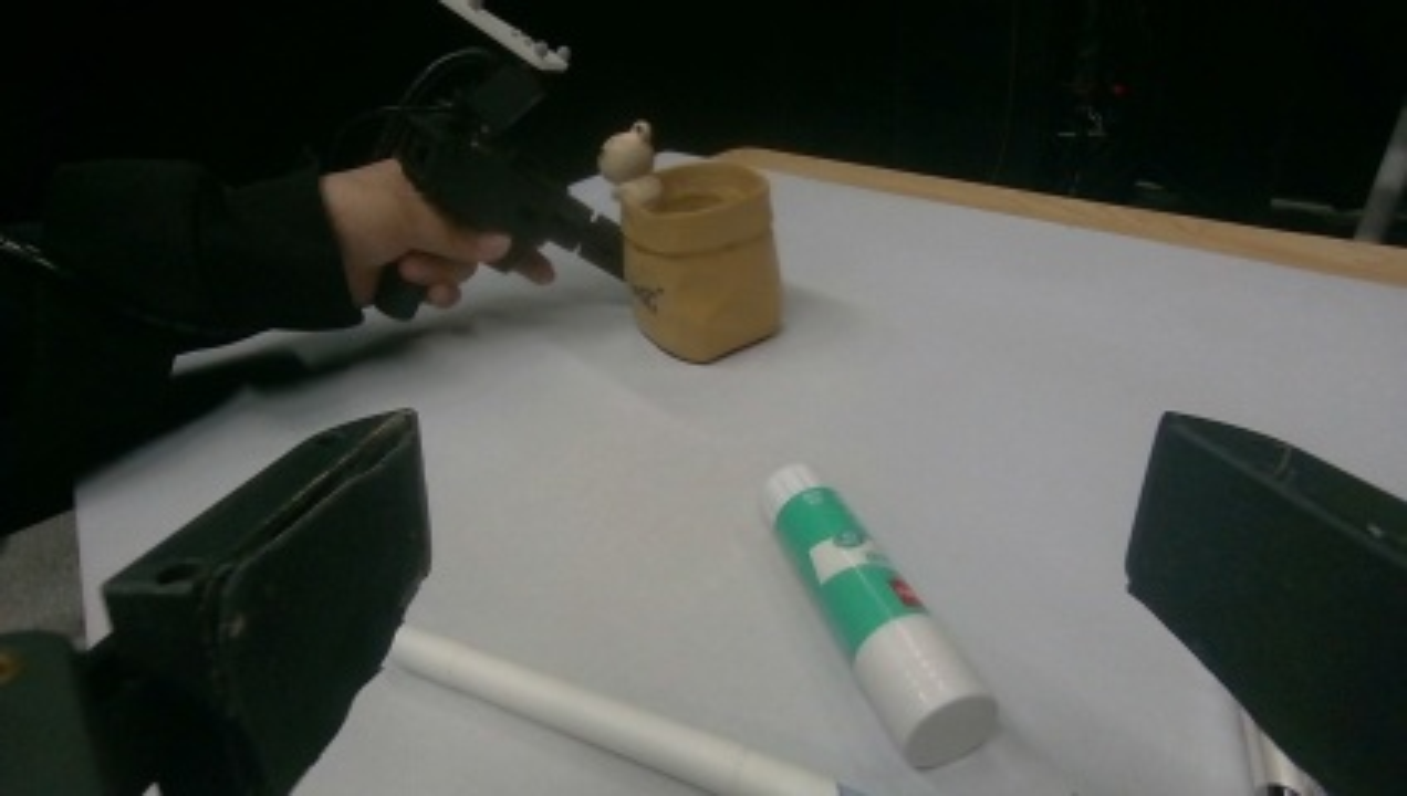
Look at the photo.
Prompt: Tell me the actual length of the green-and-white glue stick. Roughly is fine.
Response: 4 inches

Prompt: How much jaw opening does the green-and-white glue stick require? Roughly is fine.
Response: 1 inch

Prompt: Do you know how wide the tan cup is? Roughly is fine.
Response: 3 inches

Prompt: Looking at this photo, what's the depth of the white pen at (701,757)? Roughly is fine.
Response: 7 inches

Prompt: How far does the green-and-white glue stick lie from the point of view of this shot? Roughly is fine.
Response: 6 inches

